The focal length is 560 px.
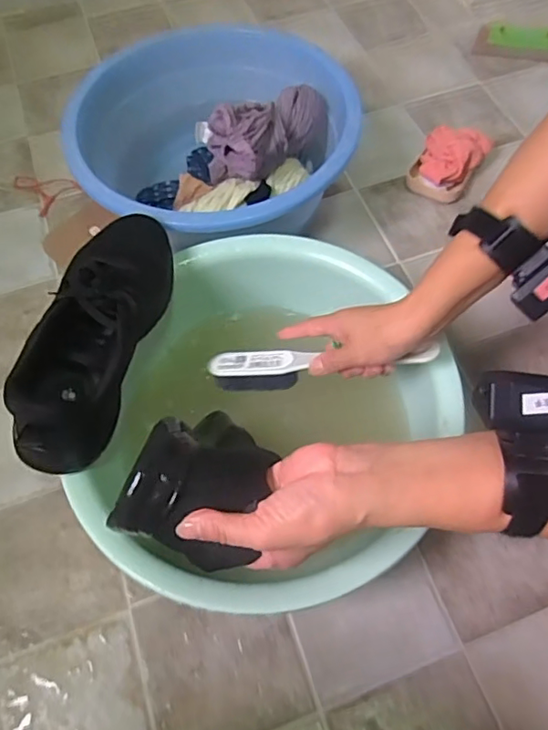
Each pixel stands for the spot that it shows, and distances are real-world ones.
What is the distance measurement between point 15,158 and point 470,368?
2.554 feet

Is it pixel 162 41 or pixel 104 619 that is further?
pixel 162 41

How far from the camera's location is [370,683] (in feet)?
1.794

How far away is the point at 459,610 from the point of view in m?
0.566

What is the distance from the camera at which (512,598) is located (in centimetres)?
57.1

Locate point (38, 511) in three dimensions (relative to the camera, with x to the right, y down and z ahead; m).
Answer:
(-0.264, 0.164, 0.637)

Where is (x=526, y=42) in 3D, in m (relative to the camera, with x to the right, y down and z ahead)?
(0.446, -0.568, 0.963)

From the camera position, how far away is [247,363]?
0.571m

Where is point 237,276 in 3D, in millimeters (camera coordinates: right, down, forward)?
(-42, -104, 650)

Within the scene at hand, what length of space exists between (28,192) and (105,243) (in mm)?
380

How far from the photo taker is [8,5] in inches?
43.19

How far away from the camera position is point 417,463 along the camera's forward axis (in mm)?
353

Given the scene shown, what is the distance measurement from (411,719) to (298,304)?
444 millimetres

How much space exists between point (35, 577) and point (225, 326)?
345 mm

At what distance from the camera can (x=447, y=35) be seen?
1.039m

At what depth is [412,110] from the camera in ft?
3.105

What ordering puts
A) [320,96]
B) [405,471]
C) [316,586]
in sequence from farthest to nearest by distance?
[320,96] > [316,586] > [405,471]

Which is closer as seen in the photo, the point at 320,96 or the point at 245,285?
the point at 245,285

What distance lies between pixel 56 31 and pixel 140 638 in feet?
3.536

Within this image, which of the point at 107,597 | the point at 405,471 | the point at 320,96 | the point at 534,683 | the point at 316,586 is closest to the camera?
the point at 405,471

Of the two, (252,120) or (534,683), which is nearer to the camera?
(534,683)

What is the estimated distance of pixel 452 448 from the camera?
35.8cm

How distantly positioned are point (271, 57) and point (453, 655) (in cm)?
78.6
